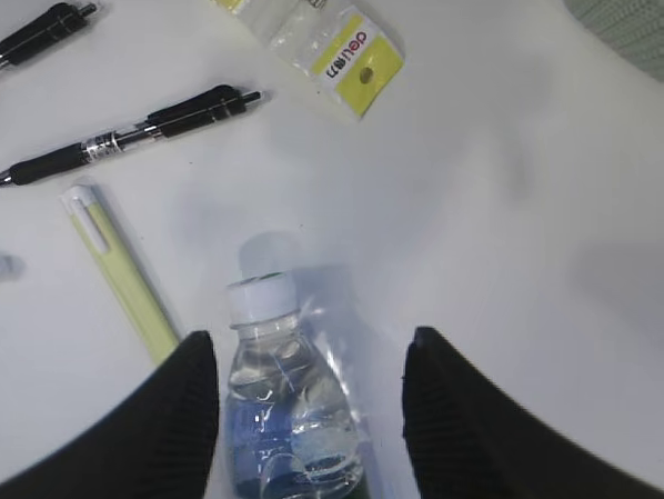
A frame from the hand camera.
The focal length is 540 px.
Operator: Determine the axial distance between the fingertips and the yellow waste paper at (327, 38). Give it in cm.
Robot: About 17.0cm.
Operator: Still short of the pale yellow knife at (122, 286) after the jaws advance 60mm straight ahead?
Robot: Yes.
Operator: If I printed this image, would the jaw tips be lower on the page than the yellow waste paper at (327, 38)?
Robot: Yes.
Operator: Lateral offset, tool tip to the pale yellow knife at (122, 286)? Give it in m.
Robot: 0.090m left.
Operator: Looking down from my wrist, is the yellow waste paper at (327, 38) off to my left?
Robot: No.
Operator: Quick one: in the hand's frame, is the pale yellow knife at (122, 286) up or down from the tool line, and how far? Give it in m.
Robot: 0.066m down.
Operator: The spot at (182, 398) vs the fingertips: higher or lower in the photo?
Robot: Lower.
